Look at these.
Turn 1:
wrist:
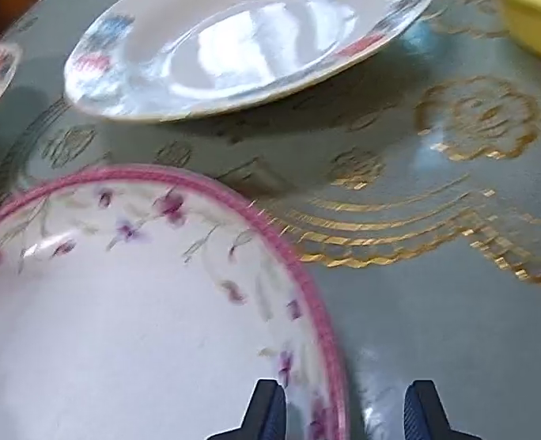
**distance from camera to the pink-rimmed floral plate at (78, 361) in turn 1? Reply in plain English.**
Looks like 16.4 centimetres.

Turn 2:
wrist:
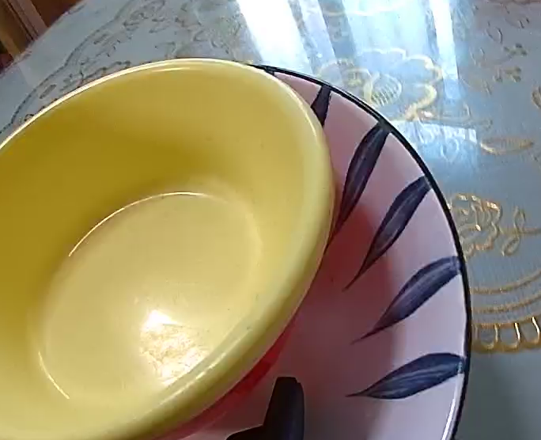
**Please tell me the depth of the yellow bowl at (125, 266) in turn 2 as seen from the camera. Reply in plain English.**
14.5 centimetres, roughly.

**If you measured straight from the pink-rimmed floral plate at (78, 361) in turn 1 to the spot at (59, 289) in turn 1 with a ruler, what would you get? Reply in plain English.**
Just about 3.6 centimetres.

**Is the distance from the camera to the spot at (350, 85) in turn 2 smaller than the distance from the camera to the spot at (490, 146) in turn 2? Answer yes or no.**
no

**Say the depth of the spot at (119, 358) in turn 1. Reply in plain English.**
The spot at (119, 358) in turn 1 sits about 15.9 centimetres away.

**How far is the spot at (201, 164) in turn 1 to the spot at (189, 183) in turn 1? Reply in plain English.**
approx 5.2 centimetres

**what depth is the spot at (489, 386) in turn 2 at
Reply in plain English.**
It's roughly 14.6 centimetres from the lens.

